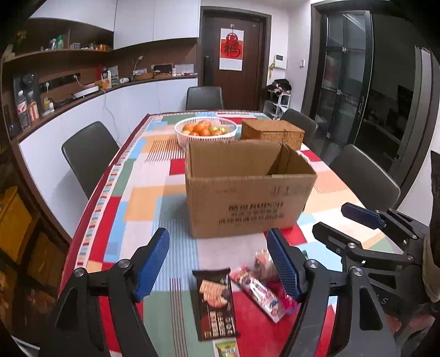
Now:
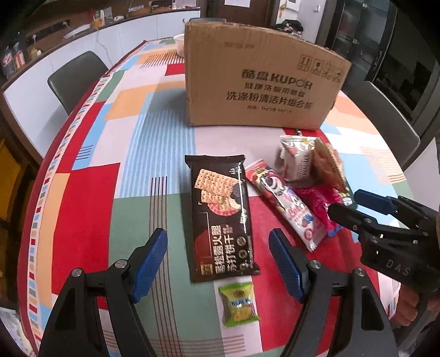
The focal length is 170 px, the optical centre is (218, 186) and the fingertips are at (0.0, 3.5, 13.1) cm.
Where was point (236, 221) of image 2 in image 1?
[224, 309]
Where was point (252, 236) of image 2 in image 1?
[234, 317]
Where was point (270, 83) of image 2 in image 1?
[250, 210]
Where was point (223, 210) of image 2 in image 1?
[216, 304]
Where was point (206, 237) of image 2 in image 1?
[207, 318]
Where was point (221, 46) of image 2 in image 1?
[213, 193]
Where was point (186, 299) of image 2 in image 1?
[196, 350]
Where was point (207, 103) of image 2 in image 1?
[205, 227]
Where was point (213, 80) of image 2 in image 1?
[208, 214]
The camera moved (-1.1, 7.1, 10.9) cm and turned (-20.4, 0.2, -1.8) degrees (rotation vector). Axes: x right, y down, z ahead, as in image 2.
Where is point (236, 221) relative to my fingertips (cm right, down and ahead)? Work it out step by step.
Same point in image 1: (224, 309)
Lens distortion: too large to triangulate
Estimated depth ≈ 14.6 cm
Right of the camera = (x - centre x) * depth / focal length = (236 - 218) * 14.6 / 170 = 1.5 cm
Down from the camera = (y - centre y) * depth / focal length = (221 - 186) * 14.6 / 170 = 3.0 cm
Offset = (right, down, depth) - fingertips = (1.5, 3.0, 14.6) - (0.0, 3.5, 13.1) = (1.5, -0.5, 1.5) cm
Is that point where the fingertips would close? no
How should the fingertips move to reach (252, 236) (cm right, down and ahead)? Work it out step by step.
Same point in image 1: (234, 317)
Lens distortion: too large to triangulate
Estimated depth ≈ 14.5 cm
Right of the camera ≈ 3.0 cm
Down from the camera ≈ 4.5 cm
Offset = (right, down, depth) - fingertips = (3.0, 4.5, 14.5) - (0.0, 3.5, 13.1) = (3.0, 1.0, 1.4) cm
Is that point where the fingertips would close? maybe
